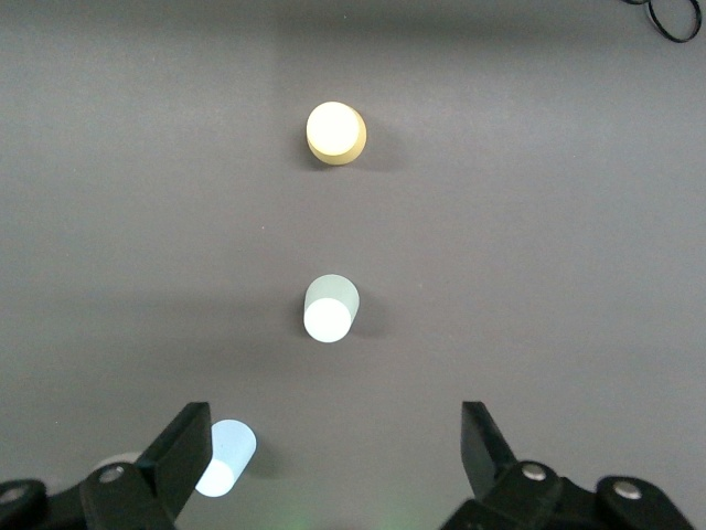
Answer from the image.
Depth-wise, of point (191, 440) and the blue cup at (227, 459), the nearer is point (191, 440).
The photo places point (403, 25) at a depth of 52.0 cm.
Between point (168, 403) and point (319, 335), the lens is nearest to point (319, 335).
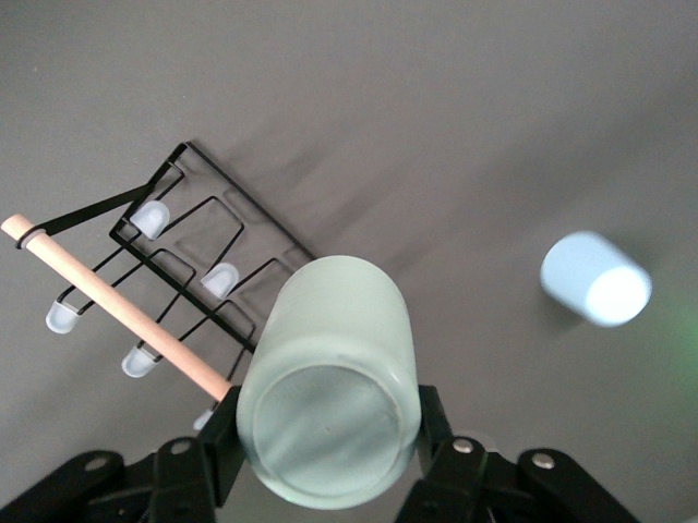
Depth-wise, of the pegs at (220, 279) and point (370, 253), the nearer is the pegs at (220, 279).
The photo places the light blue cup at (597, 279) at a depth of 37.7 cm.
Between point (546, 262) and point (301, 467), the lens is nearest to point (301, 467).
